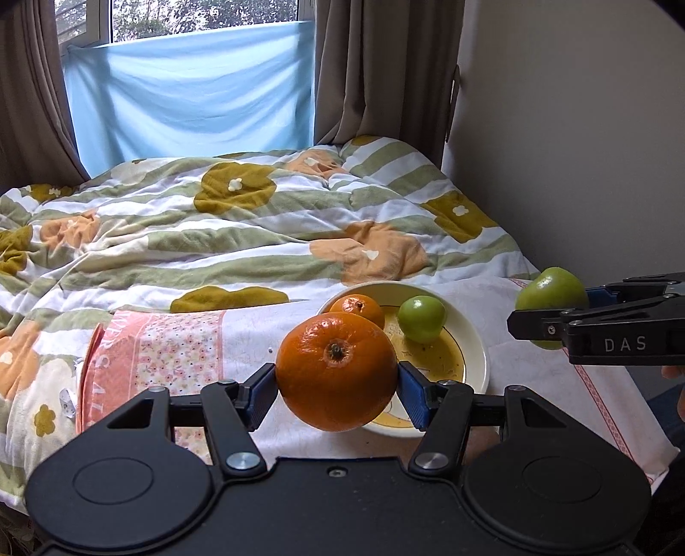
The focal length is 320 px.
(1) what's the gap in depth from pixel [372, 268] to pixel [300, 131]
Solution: 63.4 cm
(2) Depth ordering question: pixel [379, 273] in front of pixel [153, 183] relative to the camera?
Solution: yes
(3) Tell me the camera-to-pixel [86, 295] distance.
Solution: 62.9 cm
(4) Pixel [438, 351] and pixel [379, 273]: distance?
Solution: 38.0 cm
